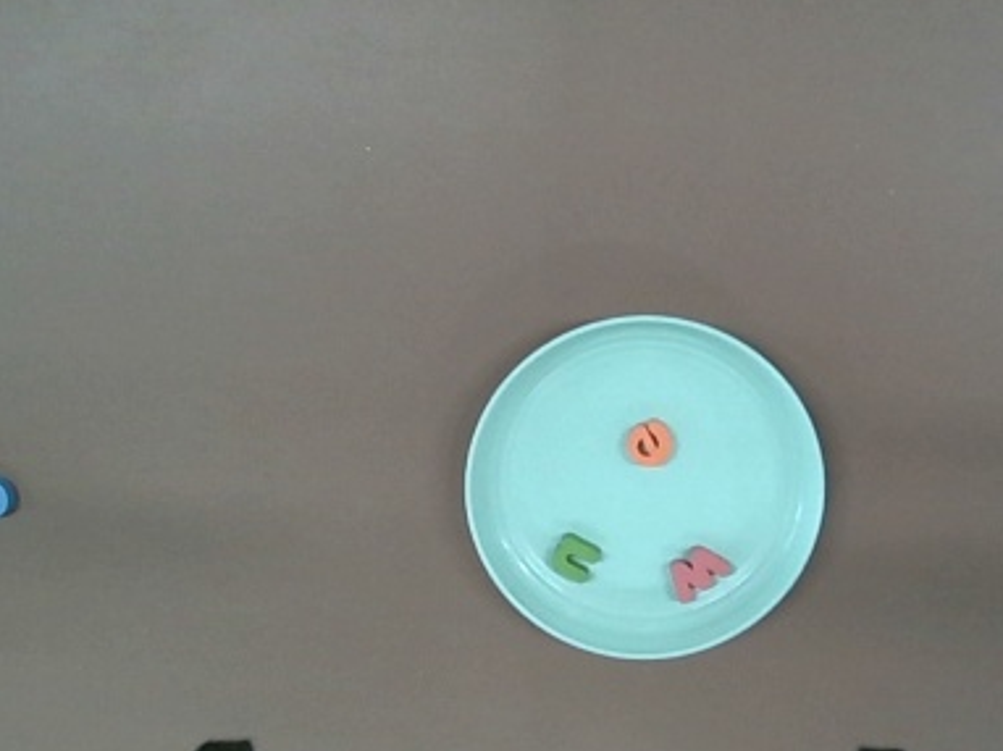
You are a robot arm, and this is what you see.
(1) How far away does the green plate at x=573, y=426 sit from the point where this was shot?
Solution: around 57.5 cm
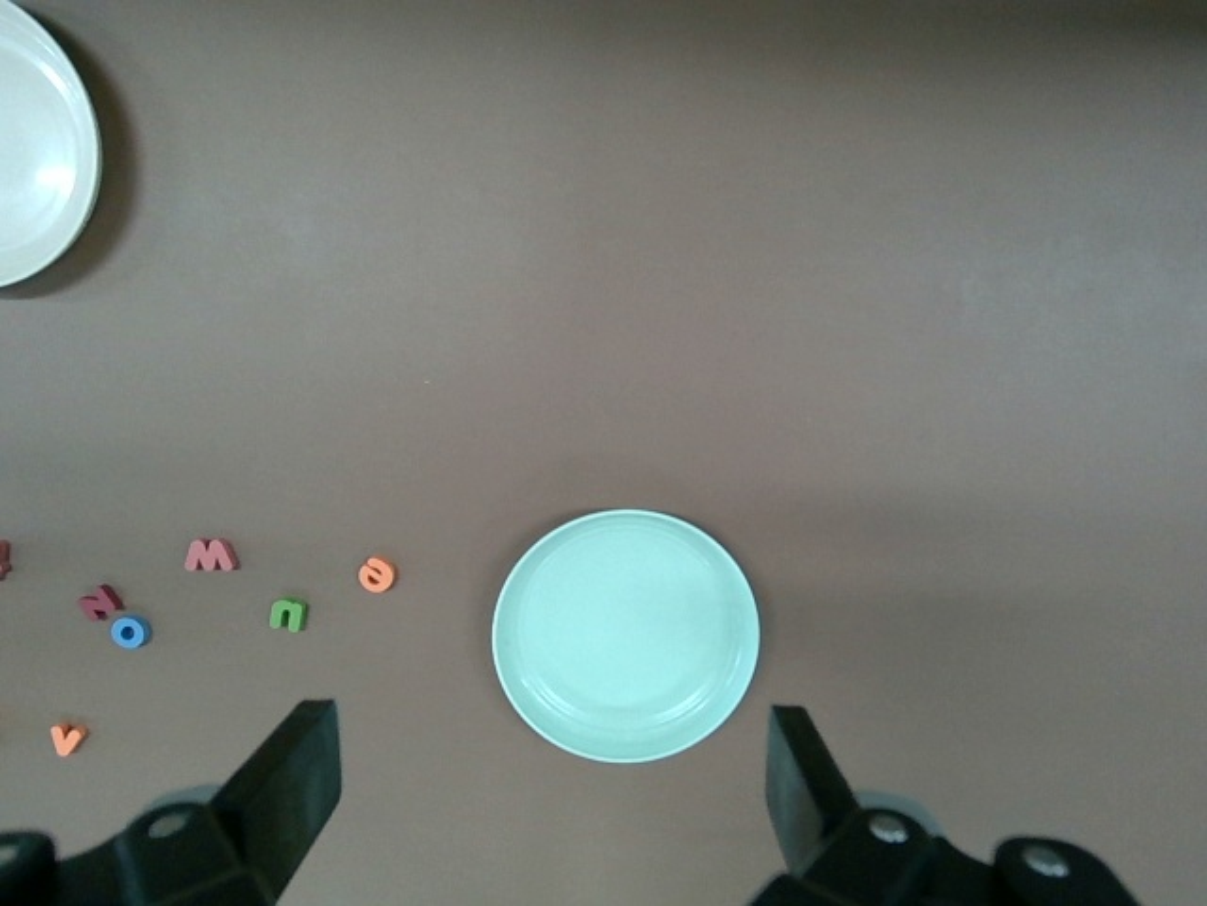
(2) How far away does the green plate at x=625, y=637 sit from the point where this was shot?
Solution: around 56.2 cm
